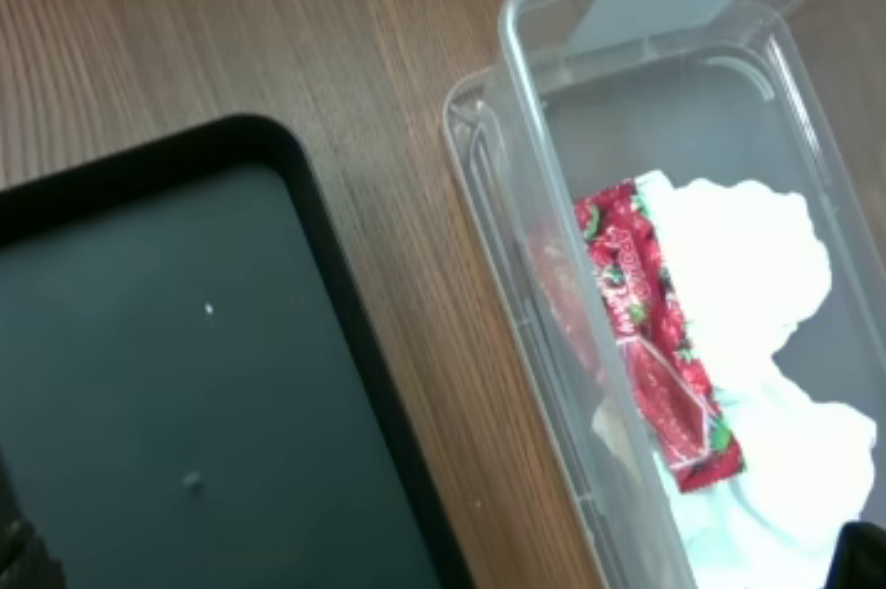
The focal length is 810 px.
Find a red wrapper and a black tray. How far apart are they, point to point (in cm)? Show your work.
Red wrapper: at (671, 389), depth ≈ 34.5 cm
Black tray: at (122, 374), depth ≈ 34.8 cm
Gap in the image plane ≈ 23.7 cm
Depth gap = 34.8 - 34.5 = 0.3 cm
Distance = √(gap in the image plane² + depth gap²) = √(23.7² + 0.3²) = 23.7 cm
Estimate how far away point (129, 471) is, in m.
0.343
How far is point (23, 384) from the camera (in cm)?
34.1
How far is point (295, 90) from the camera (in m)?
0.377
